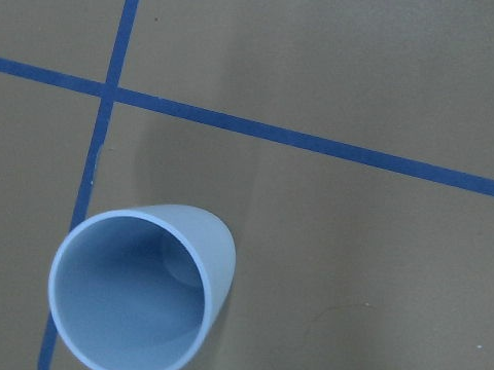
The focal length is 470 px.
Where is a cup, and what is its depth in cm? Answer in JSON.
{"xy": [165, 246], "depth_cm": 32.3}
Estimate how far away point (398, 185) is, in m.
0.302
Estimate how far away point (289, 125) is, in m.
0.313
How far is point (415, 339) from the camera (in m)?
0.300
